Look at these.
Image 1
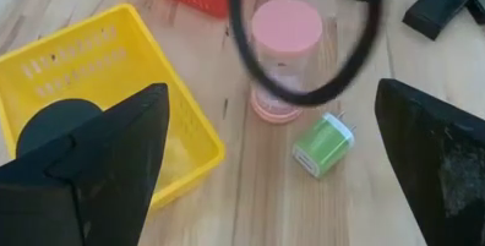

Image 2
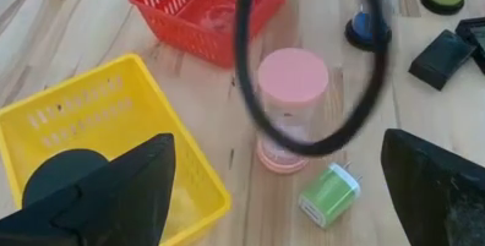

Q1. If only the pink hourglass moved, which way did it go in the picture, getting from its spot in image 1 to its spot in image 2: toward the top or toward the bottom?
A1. toward the bottom

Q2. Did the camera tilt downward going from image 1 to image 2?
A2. no

